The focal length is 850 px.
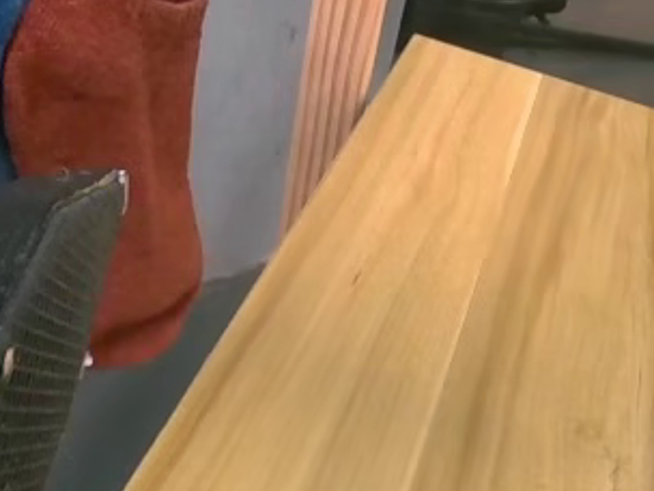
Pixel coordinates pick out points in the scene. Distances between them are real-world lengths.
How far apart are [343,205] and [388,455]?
0.468 ft

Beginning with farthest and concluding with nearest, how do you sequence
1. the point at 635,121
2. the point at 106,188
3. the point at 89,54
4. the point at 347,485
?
the point at 635,121
the point at 347,485
the point at 89,54
the point at 106,188

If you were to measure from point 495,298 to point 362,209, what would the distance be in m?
0.08

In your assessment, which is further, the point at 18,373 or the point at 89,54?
the point at 89,54

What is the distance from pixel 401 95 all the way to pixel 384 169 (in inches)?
3.24

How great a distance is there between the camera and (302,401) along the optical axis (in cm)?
34.7

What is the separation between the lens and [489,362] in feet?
1.24

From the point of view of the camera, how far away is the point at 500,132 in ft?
1.70

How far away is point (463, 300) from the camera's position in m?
0.40

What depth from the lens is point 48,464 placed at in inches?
3.19

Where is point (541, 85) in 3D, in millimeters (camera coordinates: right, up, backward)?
(146, 110, -569)

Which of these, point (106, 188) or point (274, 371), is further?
point (274, 371)

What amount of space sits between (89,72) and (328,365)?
0.633 feet

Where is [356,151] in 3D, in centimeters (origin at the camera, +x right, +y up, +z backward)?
(1.6, 5.3, -47.5)

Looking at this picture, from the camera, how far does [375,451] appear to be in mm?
339

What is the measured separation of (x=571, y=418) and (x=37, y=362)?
1.056ft

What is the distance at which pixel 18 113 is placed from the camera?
0.660 ft

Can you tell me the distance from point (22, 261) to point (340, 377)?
0.29 m

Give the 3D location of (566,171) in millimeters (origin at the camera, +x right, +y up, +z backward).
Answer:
(142, 44, -498)

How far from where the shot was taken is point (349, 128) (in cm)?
53.6

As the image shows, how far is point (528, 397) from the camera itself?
36.7cm

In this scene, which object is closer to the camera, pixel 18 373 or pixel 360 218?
pixel 18 373

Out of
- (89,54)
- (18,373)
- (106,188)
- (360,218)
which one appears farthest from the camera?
(360,218)
